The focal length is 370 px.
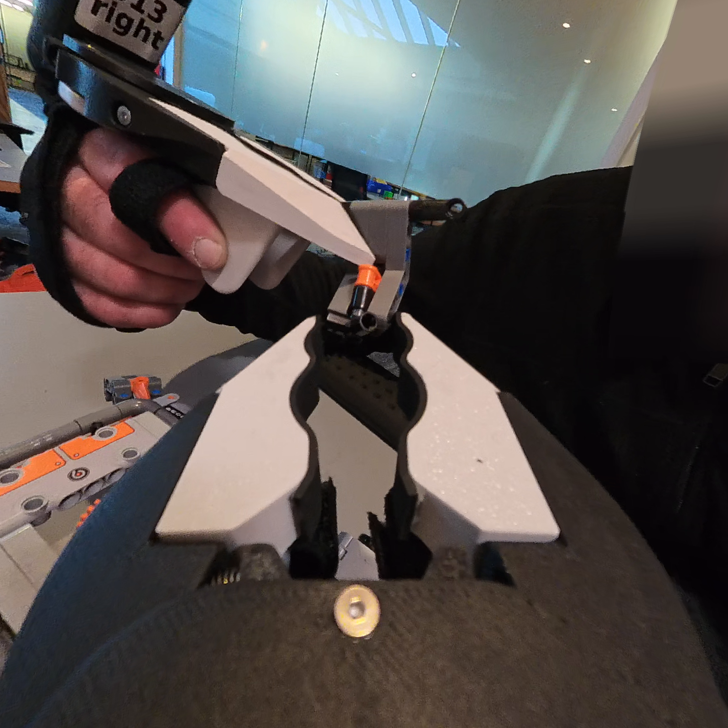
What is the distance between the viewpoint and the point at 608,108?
148.2 cm

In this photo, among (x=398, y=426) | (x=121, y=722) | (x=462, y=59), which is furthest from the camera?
(x=462, y=59)

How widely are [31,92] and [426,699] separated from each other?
7445 mm

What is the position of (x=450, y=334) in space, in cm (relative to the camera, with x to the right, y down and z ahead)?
(9.4, -3.2, 39.6)

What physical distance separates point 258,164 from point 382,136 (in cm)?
240.0

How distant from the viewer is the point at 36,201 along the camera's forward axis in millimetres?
154

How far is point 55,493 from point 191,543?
101 mm

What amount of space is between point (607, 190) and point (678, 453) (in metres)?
0.22

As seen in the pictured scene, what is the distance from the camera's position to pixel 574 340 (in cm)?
32.2

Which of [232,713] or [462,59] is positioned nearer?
[232,713]

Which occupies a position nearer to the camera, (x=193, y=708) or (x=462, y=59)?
(x=193, y=708)

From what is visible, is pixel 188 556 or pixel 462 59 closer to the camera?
pixel 188 556

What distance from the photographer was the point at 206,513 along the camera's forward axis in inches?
2.58

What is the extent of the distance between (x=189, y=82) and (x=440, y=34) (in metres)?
2.57

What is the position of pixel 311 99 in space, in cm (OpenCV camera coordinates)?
(-34.6, -175.6, 239.6)

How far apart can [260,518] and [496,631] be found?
0.04 metres

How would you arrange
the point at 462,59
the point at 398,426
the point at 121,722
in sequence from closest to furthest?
the point at 121,722 < the point at 398,426 < the point at 462,59

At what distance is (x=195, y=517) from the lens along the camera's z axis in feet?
0.21

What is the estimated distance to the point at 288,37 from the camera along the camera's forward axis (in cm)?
239.1

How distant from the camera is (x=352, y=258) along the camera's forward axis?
0.455 ft

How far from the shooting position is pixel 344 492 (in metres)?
0.31

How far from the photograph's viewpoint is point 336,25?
7.030ft

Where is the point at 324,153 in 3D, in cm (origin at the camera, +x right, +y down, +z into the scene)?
(-26.4, -142.3, 245.2)
